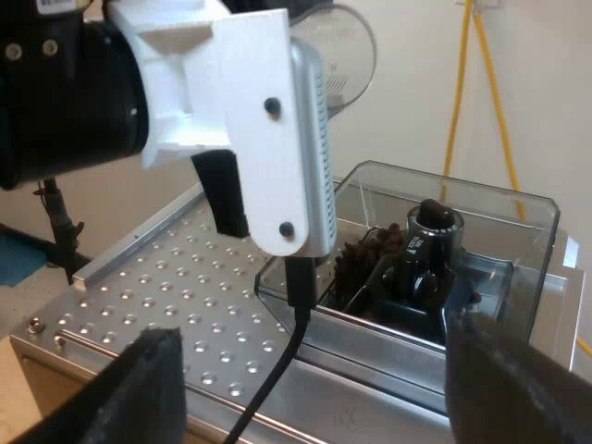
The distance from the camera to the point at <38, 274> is 86.8 inches.
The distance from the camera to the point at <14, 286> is 84.4 inches.
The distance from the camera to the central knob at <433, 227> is 13.8 inches.
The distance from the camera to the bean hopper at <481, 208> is 15.0 inches.
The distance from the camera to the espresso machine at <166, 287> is 15.3 inches.
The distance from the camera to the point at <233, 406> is 11.8 inches.
